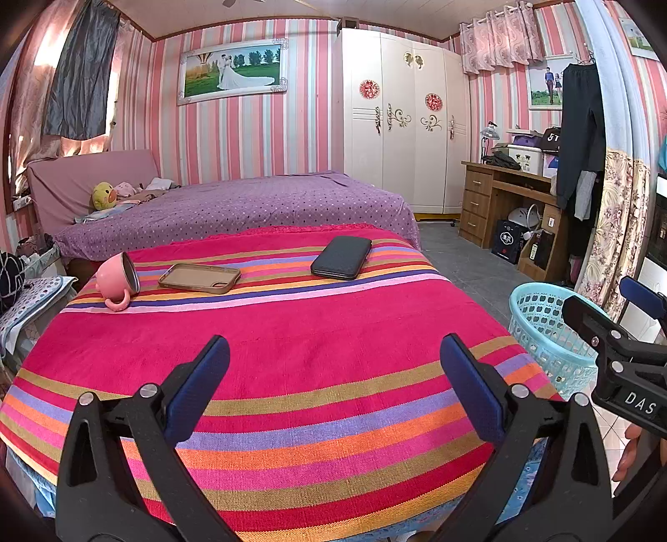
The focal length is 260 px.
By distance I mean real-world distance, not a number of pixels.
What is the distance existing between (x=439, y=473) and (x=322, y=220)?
3.541 ft

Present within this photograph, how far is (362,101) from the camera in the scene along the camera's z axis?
7.048 ft

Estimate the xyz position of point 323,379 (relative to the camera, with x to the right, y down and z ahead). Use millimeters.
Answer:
(-9, 108, 229)

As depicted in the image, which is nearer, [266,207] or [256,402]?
[256,402]

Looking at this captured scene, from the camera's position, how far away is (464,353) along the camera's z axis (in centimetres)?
8.5

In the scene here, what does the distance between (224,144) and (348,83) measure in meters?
1.549

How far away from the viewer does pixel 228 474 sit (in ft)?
0.432

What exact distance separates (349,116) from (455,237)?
1.549 m

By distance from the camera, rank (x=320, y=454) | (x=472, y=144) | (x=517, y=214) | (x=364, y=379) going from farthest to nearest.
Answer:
1. (x=472, y=144)
2. (x=517, y=214)
3. (x=364, y=379)
4. (x=320, y=454)

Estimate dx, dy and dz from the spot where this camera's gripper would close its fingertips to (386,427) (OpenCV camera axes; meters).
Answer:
(0.044, 0.098, 0.048)

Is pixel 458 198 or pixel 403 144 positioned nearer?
pixel 403 144

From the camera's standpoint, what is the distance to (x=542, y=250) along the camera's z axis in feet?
4.536

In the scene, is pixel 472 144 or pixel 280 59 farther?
pixel 472 144

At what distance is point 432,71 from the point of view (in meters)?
2.098

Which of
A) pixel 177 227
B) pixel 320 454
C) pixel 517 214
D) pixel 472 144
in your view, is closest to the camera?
pixel 320 454

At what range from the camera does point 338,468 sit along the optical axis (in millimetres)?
146

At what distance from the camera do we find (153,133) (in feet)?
7.409

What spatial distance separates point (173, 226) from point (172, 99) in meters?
2.446

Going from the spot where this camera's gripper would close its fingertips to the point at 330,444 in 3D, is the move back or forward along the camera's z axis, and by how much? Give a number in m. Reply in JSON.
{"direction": "forward", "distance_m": 0.035}

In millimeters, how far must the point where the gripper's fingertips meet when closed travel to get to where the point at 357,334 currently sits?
168

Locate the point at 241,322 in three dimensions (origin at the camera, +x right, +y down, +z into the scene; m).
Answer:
(-0.116, 0.072, 0.307)

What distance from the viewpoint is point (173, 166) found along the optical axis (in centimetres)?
251.6

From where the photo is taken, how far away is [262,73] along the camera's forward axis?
7.511 ft

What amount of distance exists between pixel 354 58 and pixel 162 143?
7.808ft

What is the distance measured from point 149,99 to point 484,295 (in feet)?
12.799

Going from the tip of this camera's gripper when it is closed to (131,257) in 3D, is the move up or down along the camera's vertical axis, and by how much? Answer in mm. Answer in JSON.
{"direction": "up", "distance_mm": 54}

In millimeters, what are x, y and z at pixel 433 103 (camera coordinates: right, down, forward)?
(1101, -1772, 2262)
